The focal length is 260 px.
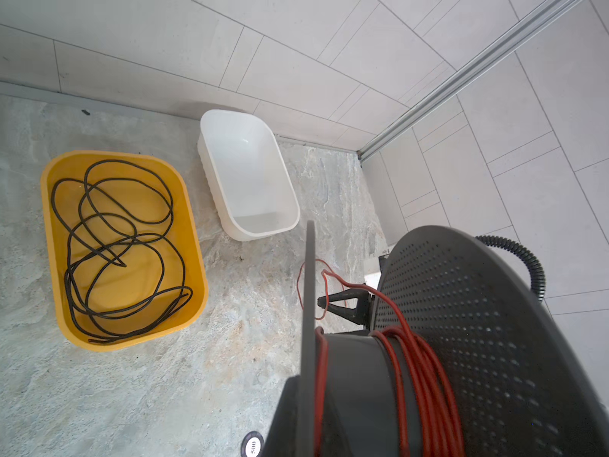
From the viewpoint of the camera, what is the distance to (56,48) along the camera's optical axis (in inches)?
14.42

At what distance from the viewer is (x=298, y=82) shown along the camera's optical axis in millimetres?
569

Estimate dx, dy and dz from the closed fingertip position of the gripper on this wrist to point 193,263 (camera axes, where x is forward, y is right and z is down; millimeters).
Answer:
(298, -170, -4)

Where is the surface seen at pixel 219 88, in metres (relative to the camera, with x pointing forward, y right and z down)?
(0.516, -0.171, -0.256)

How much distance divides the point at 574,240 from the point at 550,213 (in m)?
0.072

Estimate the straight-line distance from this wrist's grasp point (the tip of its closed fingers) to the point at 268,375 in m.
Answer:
0.407

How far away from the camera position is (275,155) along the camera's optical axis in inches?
22.36

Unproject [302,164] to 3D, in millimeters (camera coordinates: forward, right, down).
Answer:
(699, -7, -158)

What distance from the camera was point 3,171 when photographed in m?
0.328

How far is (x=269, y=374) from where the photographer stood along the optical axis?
445 millimetres

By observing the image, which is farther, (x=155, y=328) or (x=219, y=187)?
(x=219, y=187)

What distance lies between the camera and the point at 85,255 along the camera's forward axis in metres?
0.343

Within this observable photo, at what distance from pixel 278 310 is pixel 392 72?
578 millimetres

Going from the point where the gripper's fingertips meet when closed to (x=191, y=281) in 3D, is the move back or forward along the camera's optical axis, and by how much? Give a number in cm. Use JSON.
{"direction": "forward", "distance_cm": 30.4}

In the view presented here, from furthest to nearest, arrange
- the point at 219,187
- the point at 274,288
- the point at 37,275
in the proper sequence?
the point at 274,288 > the point at 219,187 > the point at 37,275

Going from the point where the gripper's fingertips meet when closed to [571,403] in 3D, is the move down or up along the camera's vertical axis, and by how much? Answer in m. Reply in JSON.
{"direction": "up", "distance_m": 0.018}

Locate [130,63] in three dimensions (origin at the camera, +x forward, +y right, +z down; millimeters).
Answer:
(419, -280, -247)

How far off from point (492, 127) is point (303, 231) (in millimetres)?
547

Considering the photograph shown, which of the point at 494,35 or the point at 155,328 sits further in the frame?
the point at 494,35

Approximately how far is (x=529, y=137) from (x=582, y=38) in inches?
7.18

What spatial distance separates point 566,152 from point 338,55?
1.776 feet

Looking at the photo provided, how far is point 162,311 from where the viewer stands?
14.78 inches

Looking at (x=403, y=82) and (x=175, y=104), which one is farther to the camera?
(x=403, y=82)

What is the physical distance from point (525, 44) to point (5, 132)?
3.267 feet

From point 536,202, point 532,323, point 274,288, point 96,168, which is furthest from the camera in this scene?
point 536,202

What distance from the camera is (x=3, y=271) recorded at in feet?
0.970

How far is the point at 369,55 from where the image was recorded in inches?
22.17
